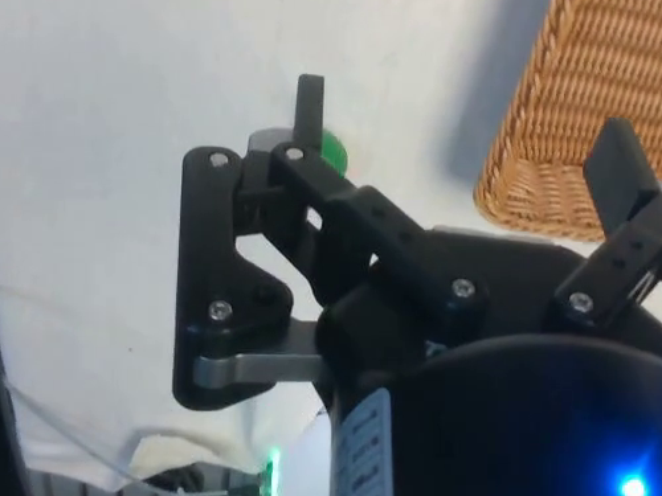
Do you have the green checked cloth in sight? Nope.
